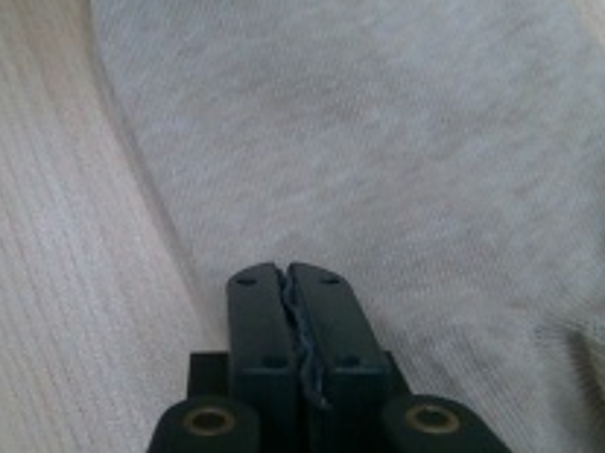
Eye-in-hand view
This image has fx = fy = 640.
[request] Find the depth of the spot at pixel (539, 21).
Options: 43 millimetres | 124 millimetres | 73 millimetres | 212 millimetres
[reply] 124 millimetres
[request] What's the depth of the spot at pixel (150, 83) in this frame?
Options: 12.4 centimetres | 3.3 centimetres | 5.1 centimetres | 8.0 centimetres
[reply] 12.4 centimetres
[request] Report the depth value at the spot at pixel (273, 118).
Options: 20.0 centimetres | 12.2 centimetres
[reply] 12.2 centimetres
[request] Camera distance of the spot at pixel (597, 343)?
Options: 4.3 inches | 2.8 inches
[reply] 4.3 inches
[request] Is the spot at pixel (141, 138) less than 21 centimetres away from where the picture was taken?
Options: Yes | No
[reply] Yes
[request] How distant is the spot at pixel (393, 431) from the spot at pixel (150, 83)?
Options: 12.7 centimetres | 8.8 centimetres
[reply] 8.8 centimetres
